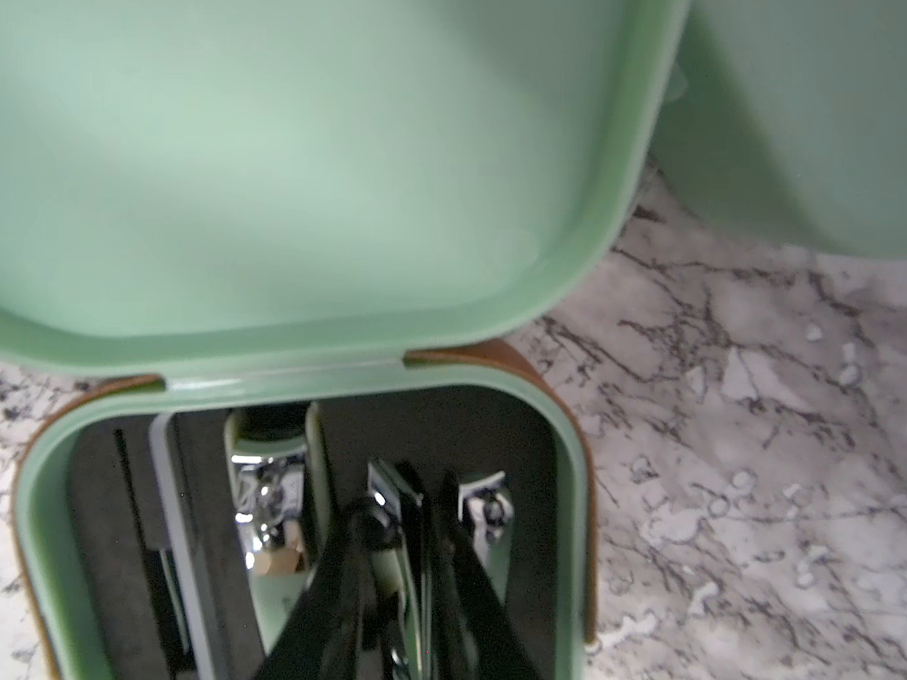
To approach the big clipper located at (271,519) from the side facing the small clipper located at (488,519), do I come in from the left or right, in the camera view?
[a] right [b] left

a

A list of the two items meant to run from right to left was accidentally written left to right. Which item heads that mistaken list, the file located at (176,519) or the slim clipper located at (389,489)?
[a] the file [b] the slim clipper

a

If I crop a thin strip at a time from the right side, which of the file located at (176,519) or the small clipper located at (488,519) stays in the picture longer?
[a] the small clipper [b] the file

b

